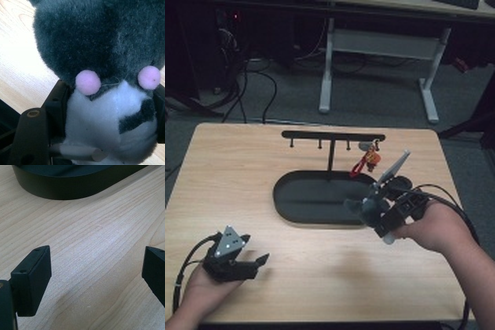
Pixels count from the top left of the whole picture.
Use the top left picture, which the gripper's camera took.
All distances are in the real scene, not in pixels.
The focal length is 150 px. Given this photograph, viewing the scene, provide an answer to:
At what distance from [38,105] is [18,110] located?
0.039 metres

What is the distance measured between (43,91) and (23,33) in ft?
0.323

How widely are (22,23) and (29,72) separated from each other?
7.8 cm

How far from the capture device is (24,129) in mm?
60

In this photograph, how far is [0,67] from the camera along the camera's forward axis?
264mm

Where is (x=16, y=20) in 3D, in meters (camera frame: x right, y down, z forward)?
(-0.105, -0.099, 0.247)

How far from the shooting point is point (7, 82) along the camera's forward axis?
0.873 ft

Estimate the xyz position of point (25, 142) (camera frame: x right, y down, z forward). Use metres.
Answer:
(-0.020, 0.021, 0.053)

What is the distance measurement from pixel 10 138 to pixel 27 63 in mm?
201

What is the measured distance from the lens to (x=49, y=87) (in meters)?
0.255

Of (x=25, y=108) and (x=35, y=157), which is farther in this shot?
(x=25, y=108)

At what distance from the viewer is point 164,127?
71 millimetres

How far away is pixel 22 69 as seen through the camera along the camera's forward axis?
0.847 feet

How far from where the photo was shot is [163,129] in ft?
0.235

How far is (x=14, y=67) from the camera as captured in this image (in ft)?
0.852

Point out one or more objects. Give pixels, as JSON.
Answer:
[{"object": "plush toy", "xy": [103, 44]}]

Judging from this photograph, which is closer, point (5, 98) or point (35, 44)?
point (35, 44)
